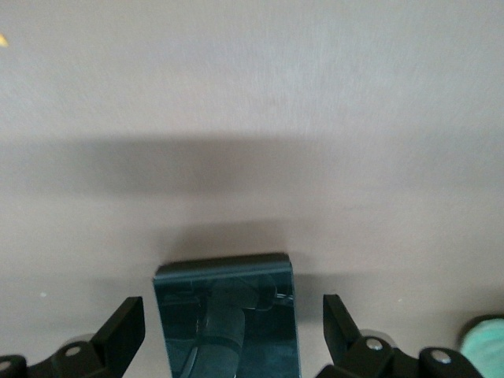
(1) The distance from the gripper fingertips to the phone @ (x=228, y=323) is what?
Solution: ~1.4 cm.
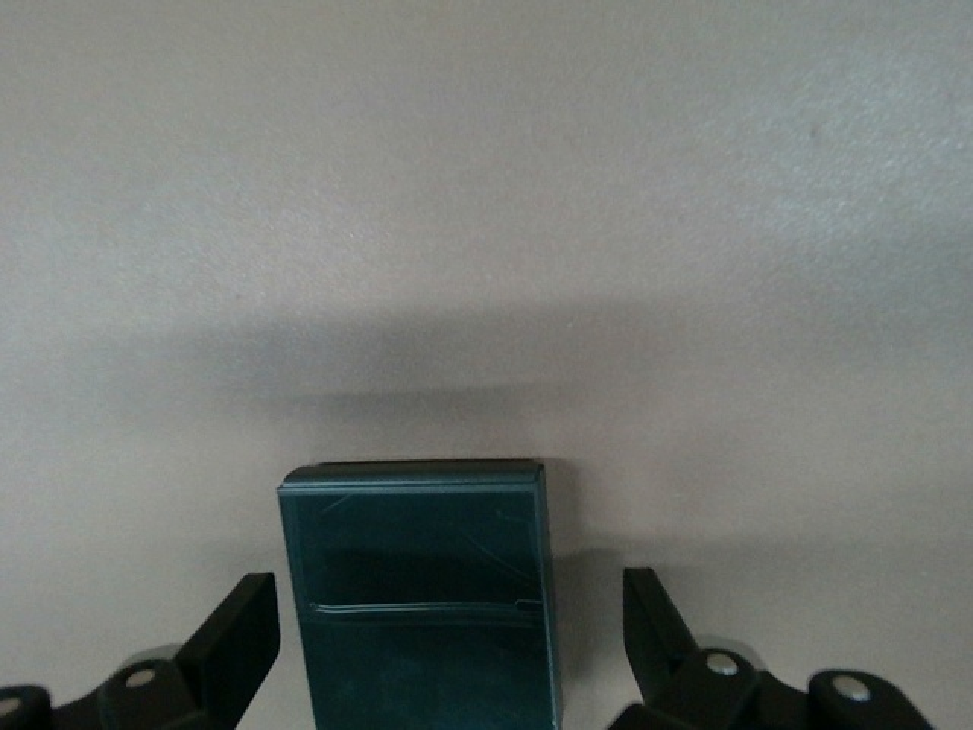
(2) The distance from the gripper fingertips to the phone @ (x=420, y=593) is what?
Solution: ~2.0 cm.
